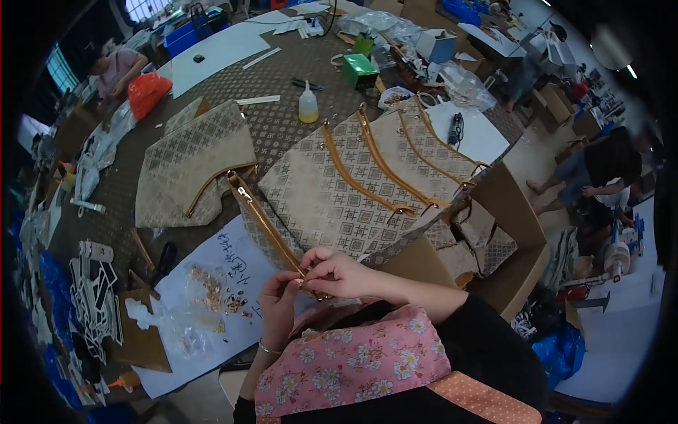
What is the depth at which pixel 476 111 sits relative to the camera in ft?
2.613

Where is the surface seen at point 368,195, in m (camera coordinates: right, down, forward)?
(0.061, -0.045, 0.487)

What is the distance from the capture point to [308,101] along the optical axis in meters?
0.624

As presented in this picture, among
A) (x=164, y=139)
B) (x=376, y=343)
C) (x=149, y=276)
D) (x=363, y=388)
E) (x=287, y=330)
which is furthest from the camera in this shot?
(x=149, y=276)

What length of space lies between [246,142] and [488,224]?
146.1 cm

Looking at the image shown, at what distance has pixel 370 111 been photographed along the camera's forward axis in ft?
2.487

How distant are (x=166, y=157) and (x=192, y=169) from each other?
9.0cm

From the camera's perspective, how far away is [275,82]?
0.788 m

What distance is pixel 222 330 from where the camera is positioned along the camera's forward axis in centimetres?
50.1

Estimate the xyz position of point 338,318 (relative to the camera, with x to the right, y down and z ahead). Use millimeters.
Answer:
(-6, 192, 374)

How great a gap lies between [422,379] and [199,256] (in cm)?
65.0

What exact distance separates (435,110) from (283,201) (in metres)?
0.724

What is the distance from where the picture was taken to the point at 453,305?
12.54 inches

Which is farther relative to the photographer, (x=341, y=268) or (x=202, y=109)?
(x=202, y=109)

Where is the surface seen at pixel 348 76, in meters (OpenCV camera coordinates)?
(0.029, -0.584, 0.778)

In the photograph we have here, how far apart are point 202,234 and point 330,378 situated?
1.912 ft

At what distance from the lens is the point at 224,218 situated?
23.56 inches

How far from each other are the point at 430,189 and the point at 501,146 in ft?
2.134

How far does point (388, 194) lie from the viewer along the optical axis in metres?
0.488

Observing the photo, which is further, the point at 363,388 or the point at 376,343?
the point at 376,343

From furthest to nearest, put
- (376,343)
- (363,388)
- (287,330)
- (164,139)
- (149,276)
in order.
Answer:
(149,276) → (164,139) → (287,330) → (376,343) → (363,388)

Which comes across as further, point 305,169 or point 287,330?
point 305,169

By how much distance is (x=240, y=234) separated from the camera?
59.1 centimetres
